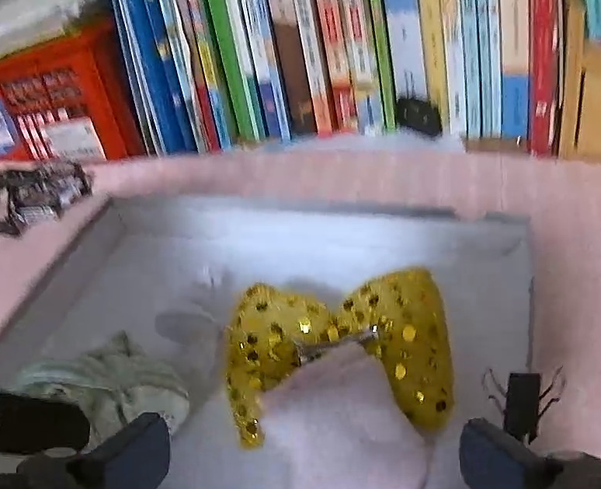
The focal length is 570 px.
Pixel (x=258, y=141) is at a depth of 52.6 cm.
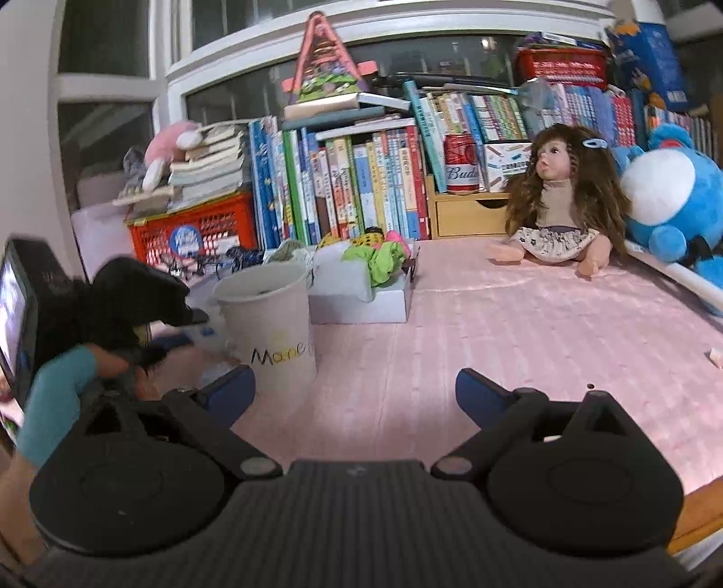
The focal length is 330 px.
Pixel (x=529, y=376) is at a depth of 22.9 cm.
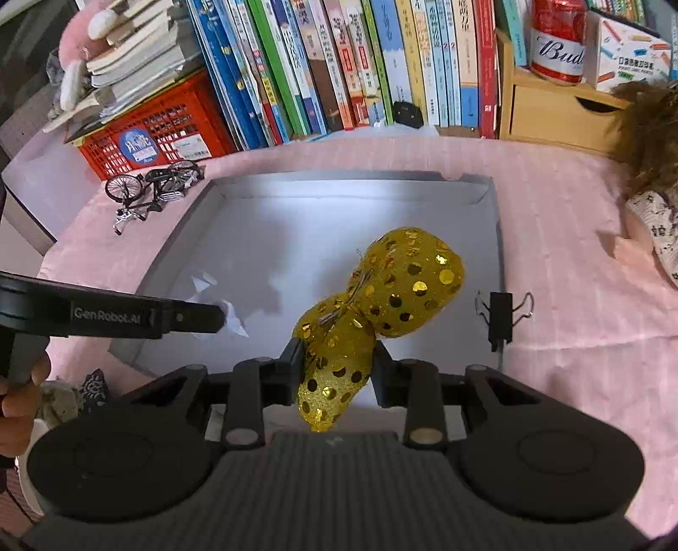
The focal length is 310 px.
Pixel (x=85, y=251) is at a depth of 39.7 cm.
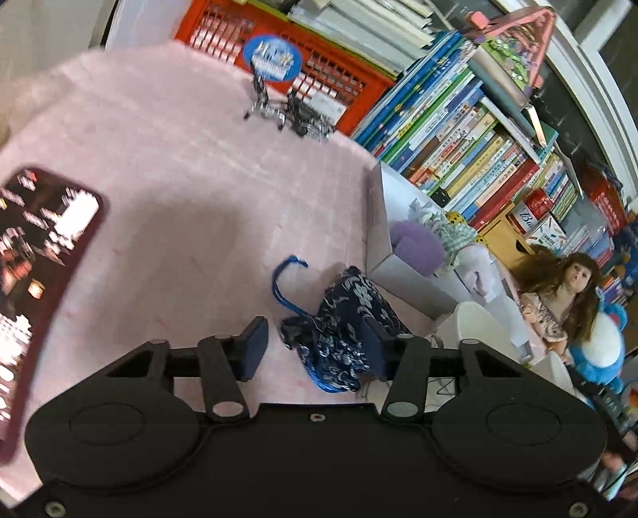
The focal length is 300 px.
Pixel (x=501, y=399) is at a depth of 5.5 cm.
